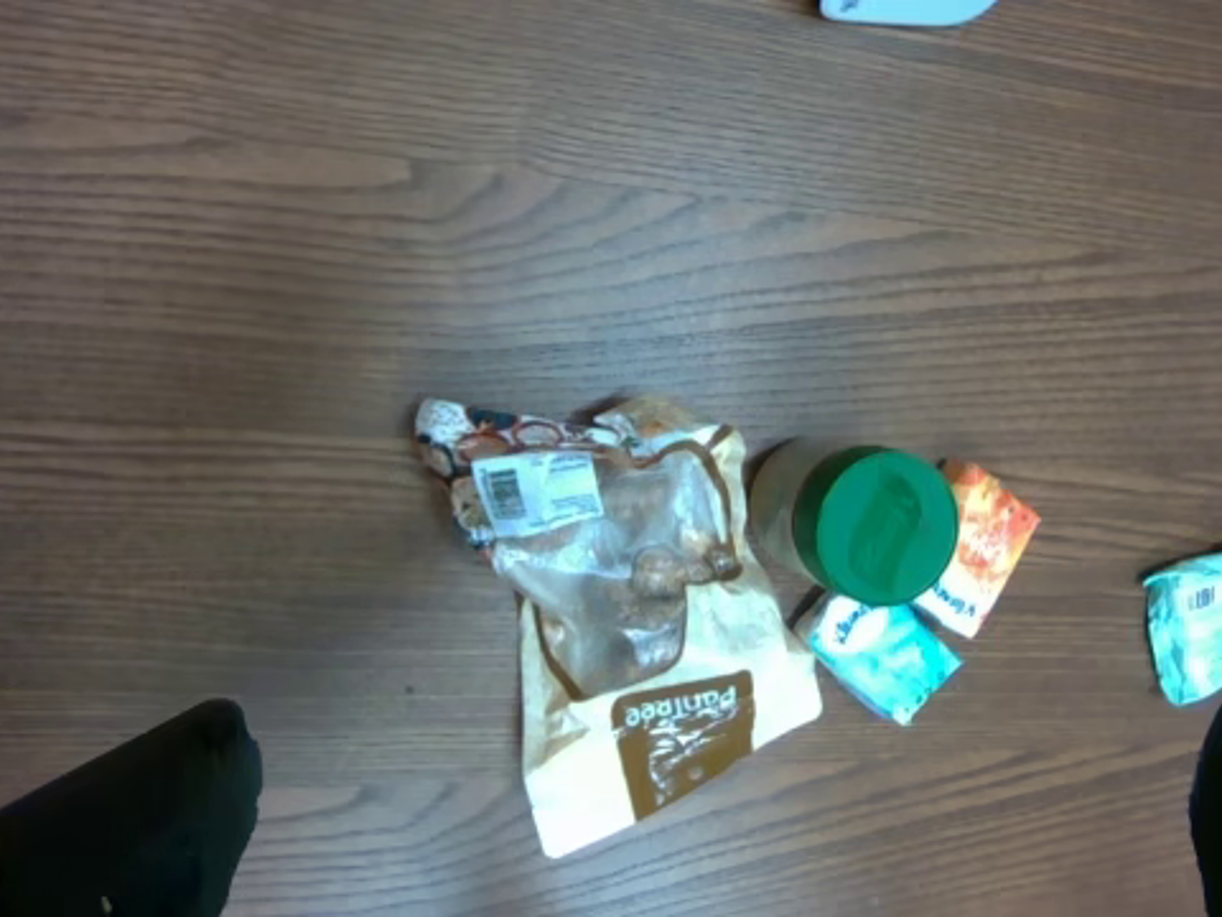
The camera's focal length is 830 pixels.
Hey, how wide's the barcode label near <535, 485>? About 4.8 centimeters.
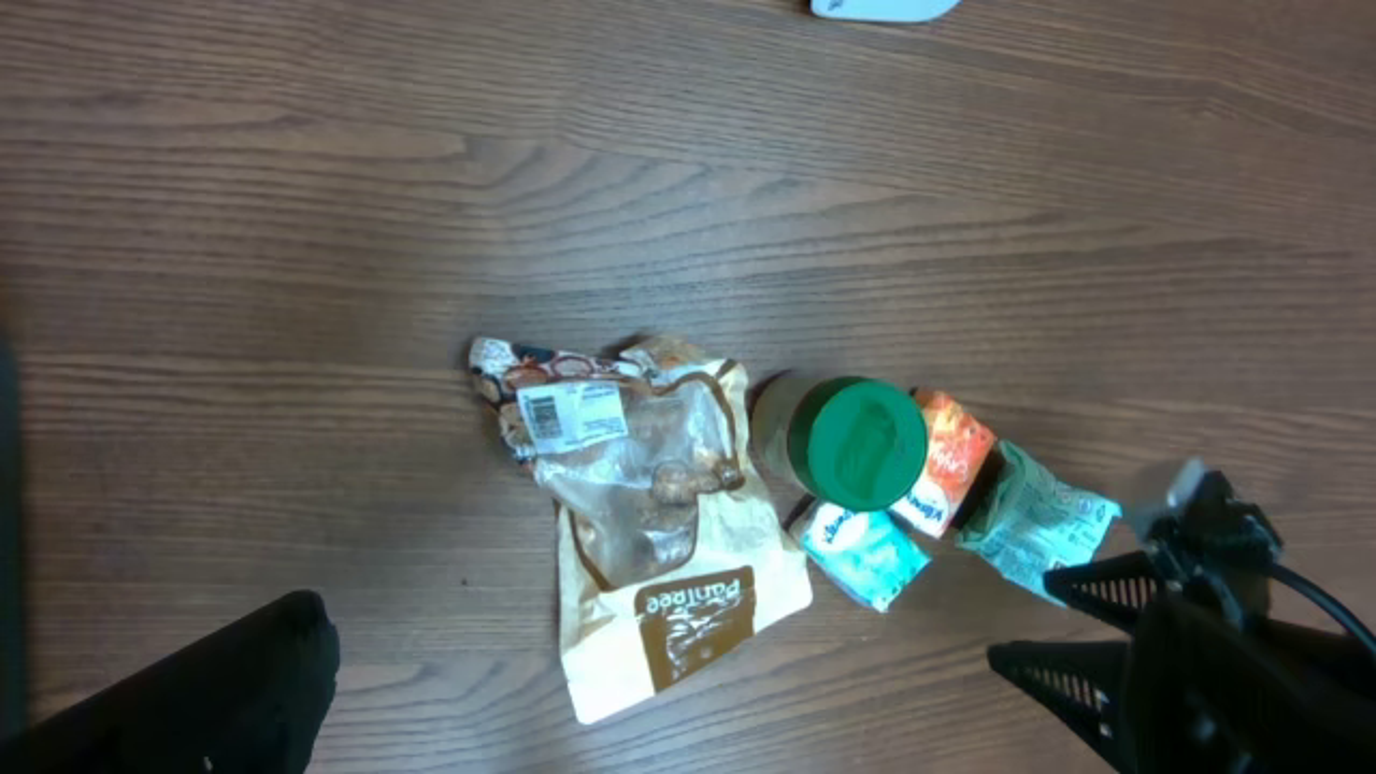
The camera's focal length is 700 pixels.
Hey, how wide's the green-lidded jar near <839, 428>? About 6.1 centimeters.
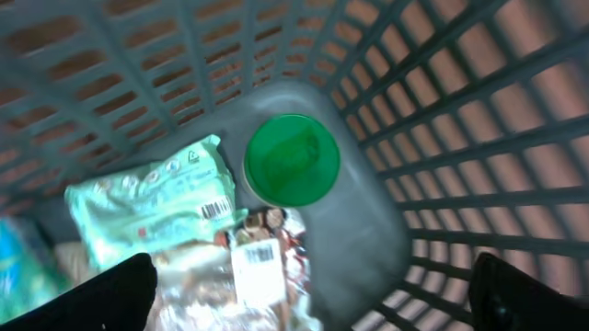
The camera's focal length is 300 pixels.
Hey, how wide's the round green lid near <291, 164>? About 6.6 centimeters.
